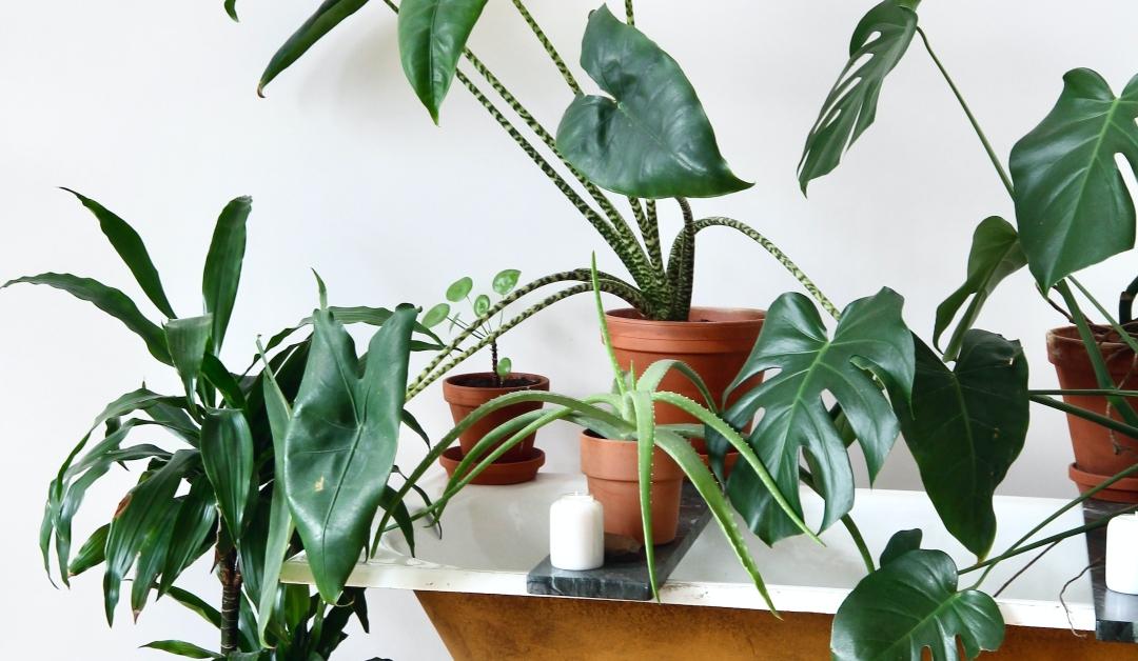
**Distance of the white pillar candle at (576, 533) from camera < 7 feet?
Options: No | Yes**
Yes

**Could you tell me how far apart the terracotta saucer at (498, 467) and the white pillar candle at (576, 533) really are?
Options: 2.3 feet | 1.3 feet**
1.3 feet

**Distance of the terracotta saucer at (498, 467) from the lens?
Options: 6.5 feet | 11.5 feet**
6.5 feet

**Find the distance between the point at (974, 8) and the camera.
Options: 3.3 feet | 6.7 feet | 9.5 feet | 4.7 feet**
6.7 feet

**I'm trying to tell which is farther from the camera, the point at (1034, 204) or the point at (19, 64).
Options: the point at (19, 64) | the point at (1034, 204)**
the point at (19, 64)

**Camera distance of the point at (55, 238)?
Options: 7.4 feet | 4.6 feet**
7.4 feet

**Tell me how far it is between the point at (1034, 204) and the point at (19, 64).
Options: 4.6 feet | 8.4 feet**
4.6 feet

